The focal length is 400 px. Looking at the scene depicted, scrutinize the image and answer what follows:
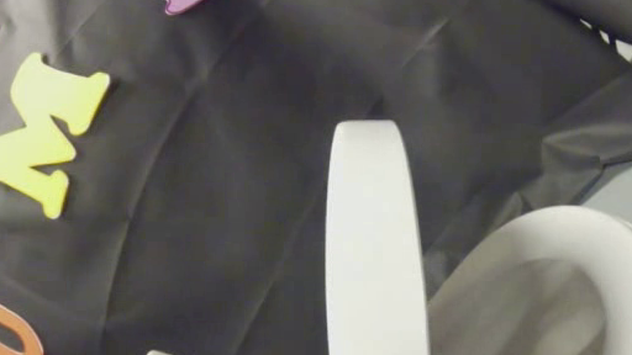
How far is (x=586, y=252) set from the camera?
0.918 feet

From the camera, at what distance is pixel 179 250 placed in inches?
38.19

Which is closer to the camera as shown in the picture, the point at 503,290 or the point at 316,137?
the point at 503,290

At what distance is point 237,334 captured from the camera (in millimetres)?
1013

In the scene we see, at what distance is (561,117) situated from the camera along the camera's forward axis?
0.937 metres

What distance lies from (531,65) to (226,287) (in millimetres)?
1022

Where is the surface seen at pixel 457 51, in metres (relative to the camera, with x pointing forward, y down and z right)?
(0.948, -0.396, 0.330)

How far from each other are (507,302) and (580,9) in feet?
2.333

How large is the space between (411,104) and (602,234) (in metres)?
0.811

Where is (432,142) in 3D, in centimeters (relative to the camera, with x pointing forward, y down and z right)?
(104.4, -11.5, 30.5)

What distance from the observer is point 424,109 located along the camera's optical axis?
1.031 meters

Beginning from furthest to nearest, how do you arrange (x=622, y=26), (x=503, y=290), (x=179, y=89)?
(x=179, y=89)
(x=622, y=26)
(x=503, y=290)

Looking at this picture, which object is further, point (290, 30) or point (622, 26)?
point (290, 30)

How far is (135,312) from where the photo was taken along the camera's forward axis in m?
0.952

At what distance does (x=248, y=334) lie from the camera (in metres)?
1.020

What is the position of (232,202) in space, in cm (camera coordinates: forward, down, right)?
(99.0, 6.3, -21.1)

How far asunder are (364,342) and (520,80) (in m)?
1.011

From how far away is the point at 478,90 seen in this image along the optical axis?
38.67 inches

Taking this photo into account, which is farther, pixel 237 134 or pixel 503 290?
pixel 237 134

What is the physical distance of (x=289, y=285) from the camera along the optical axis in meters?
1.034

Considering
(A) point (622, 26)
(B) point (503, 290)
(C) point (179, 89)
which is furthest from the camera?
(C) point (179, 89)

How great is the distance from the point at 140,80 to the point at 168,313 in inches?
27.10

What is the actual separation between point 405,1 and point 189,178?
71.7 cm
